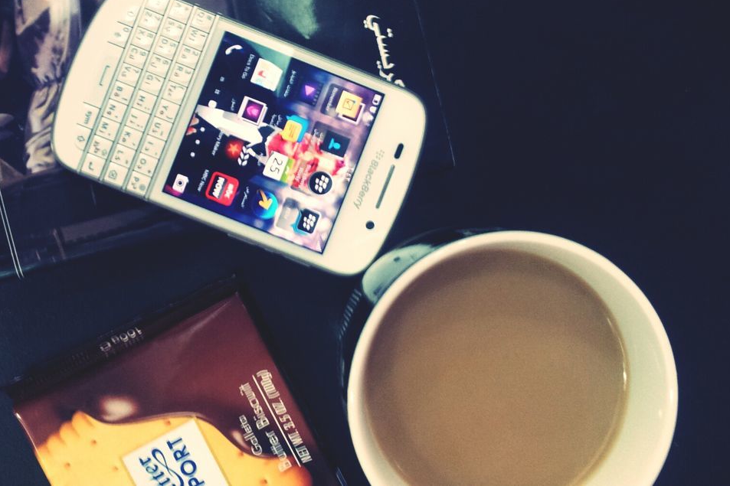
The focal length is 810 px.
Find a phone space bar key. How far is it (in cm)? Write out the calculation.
Position in the image: (102, 73)
Endpoints: (90, 103), (112, 44)
Size in pixels = sqrt((112 - 90)^2 + (103 - 44)^2) = 63 px
Real size: about 2.1 cm
Distance from the camera = focal length * real size / size in pixels = 810 * 2.1 / 63 = 27.0 cm
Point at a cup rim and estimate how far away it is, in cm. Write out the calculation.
Position in the image: (488, 239)
Endpoints: (352, 363), (664, 331)
Size in pixels = sqrt((664 - 352)^2 + (363 - 331)^2) = 314 px
Real size: about 8.4 cm
Distance from the camera = focal length * real size / size in pixels = 810 * 8.4 / 314 = 21.7 cm
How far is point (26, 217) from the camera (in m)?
0.27
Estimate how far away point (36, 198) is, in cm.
27.3
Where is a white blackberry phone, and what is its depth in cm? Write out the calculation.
Position in the image: (237, 131)
Endpoints: (73, 63), (403, 195)
Size in pixels = sqrt((403 - 73)^2 + (195 - 63)^2) = 355 px
Real size: about 12.1 cm
Distance from the camera = focal length * real size / size in pixels = 810 * 12.1 / 355 = 27.6 cm
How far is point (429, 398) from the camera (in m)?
0.24
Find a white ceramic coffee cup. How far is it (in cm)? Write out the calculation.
Position in the image: (635, 336)
Endpoints: (361, 334), (676, 374)
Size in pixels = sqrt((676 - 361)^2 + (374 - 334)^2) = 318 px
Real size: about 8.8 cm
Distance from the camera = focal length * real size / size in pixels = 810 * 8.8 / 318 = 22.4 cm
